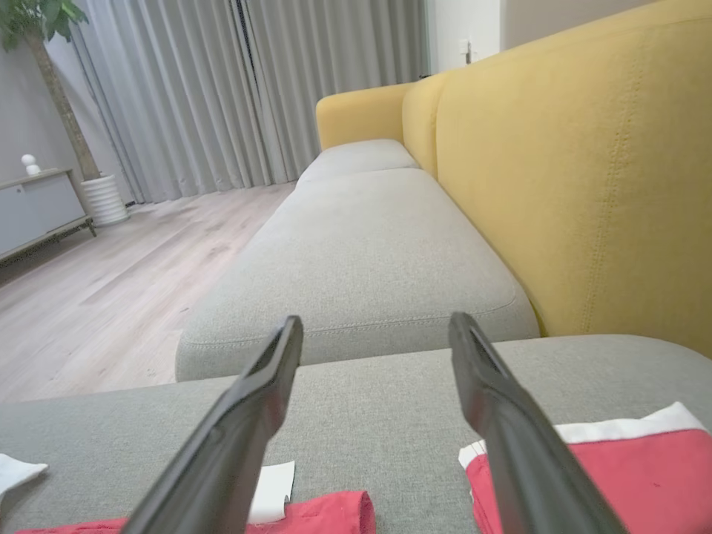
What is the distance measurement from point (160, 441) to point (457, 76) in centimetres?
123.3

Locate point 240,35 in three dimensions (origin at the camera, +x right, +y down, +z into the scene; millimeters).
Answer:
(-945, -1902, 3155)

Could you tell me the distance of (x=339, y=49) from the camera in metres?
3.165

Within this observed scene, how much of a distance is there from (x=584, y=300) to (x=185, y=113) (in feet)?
12.250

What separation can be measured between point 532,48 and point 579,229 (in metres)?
0.386

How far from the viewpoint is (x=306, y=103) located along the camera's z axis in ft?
10.943

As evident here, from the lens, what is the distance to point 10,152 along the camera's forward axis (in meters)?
2.483

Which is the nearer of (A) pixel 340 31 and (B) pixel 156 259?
(B) pixel 156 259

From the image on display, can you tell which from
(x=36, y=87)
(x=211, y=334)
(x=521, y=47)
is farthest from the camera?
(x=36, y=87)

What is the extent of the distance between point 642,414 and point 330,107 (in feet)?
8.651

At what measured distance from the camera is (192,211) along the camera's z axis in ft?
9.991

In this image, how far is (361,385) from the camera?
1.121 ft

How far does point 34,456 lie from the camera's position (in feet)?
1.019

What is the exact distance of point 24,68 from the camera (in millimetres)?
2692

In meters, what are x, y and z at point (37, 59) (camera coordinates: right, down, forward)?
(-2.188, -1.425, 2.591)

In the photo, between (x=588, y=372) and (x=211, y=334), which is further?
(x=211, y=334)

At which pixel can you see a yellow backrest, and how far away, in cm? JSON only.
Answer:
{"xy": [637, 186], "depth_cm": 38.1}

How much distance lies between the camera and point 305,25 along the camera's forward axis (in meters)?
3.105
